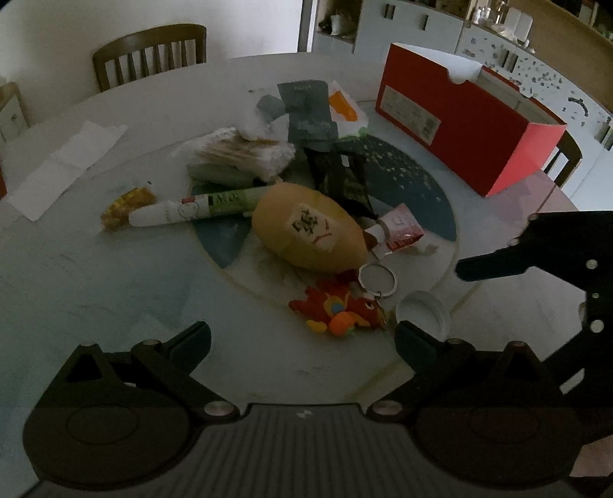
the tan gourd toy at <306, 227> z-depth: 16.1 cm.
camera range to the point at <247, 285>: 18.6 cm.
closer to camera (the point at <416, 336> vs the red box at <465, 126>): The point at <416, 336>.
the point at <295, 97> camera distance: 22.8 cm.
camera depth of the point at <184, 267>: 18.9 cm.
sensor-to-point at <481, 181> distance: 27.3 cm.
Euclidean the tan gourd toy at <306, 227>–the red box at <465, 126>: 24.4 cm.
